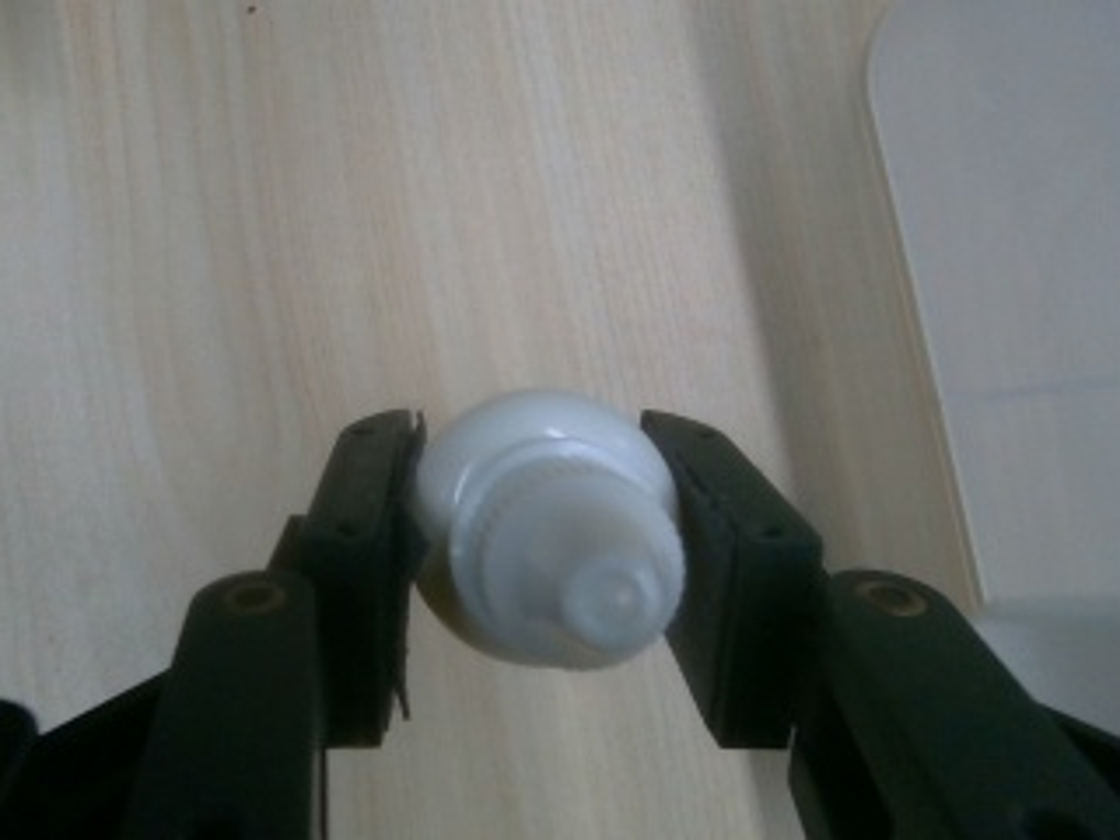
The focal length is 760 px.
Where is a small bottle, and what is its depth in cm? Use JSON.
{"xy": [547, 530], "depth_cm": 7.1}
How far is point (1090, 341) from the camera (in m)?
0.163
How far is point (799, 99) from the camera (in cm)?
16.3
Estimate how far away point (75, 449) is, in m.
0.160
